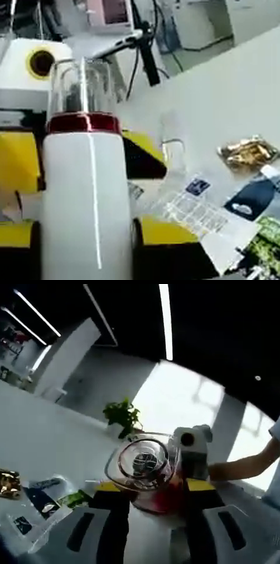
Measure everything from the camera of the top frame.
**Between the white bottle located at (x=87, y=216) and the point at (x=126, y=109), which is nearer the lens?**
The white bottle located at (x=87, y=216)

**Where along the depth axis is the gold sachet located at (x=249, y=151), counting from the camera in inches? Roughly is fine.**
Around 12 inches

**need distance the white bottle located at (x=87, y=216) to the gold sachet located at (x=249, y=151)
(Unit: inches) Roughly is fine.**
Around 10 inches

